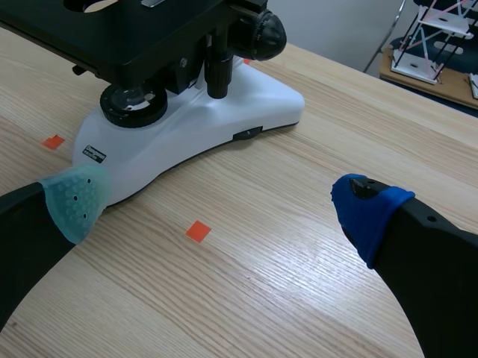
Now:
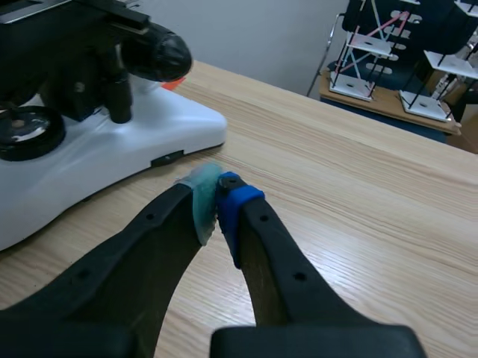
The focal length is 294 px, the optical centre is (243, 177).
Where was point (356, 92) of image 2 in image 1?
[420, 74]
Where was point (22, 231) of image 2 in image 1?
[129, 190]
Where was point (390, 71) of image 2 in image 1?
[461, 52]
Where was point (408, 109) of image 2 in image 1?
[477, 94]
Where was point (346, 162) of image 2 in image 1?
[418, 150]
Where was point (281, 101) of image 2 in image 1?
[353, 82]
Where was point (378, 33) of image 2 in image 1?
[456, 8]
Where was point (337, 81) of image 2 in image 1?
[400, 60]
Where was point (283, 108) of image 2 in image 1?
[355, 90]
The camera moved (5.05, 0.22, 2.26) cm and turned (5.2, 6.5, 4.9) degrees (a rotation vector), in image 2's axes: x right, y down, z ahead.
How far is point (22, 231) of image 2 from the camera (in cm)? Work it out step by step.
Match in image 1: (129, 190)
Lens distortion: small
Corrected for the turn = (129, 190) rotated by (-5.2, -6.5, -4.9) degrees = (90, 230)
Disparity in x = 90 - 22 = 68 px
Pixels from centre = 90 - 243 = -153 px
Depth = (focal length · move right - pixels from centre · move ahead) / disparity = (294 · 5.05 - (-153) · 2.26) / 68 = (1484.7 - (-345.78)) / 68 = 1830.48 / 68 = 26.9 cm
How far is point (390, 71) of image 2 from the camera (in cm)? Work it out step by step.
Match in image 1: (461, 52)
Lens distortion: small
Corrected for the turn = (461, 52) rotated by (-5.2, -6.5, -4.9) degrees = (398, 75)
Disparity in x = 398 - 390 = 8 px, too small to triangulate
Depth ≈ 116.2 cm
